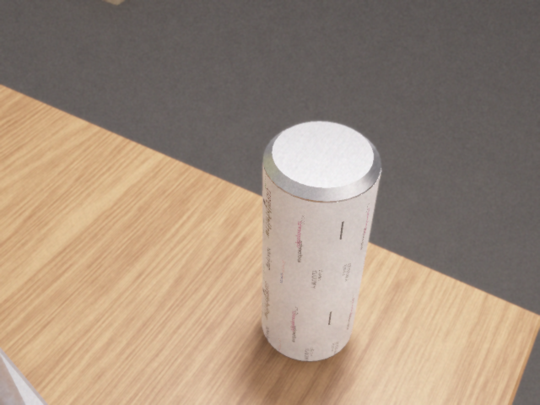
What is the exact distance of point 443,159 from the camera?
156.1 centimetres

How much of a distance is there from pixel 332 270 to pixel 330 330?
0.168 ft

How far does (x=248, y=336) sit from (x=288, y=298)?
0.210 feet

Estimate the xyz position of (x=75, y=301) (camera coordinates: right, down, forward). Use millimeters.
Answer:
(-118, 60, 395)

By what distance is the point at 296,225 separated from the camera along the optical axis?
0.29 meters

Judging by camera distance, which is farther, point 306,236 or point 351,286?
point 351,286

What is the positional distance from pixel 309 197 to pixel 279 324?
100mm

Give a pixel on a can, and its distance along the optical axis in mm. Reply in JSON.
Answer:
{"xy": [315, 235], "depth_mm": 290}

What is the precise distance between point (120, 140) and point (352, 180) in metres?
0.27

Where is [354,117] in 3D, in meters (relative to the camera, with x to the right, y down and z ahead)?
(0.217, -0.217, 1.673)

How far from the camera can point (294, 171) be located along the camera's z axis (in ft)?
0.92

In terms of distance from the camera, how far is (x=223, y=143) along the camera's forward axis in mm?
1592

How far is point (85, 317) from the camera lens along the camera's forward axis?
1.270 ft

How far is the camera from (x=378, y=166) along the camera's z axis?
28.9 centimetres

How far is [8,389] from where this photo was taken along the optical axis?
1.004 feet

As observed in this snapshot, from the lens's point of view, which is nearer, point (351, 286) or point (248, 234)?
point (351, 286)

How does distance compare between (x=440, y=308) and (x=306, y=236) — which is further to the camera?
(x=440, y=308)

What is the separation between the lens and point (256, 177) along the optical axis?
1.51 metres
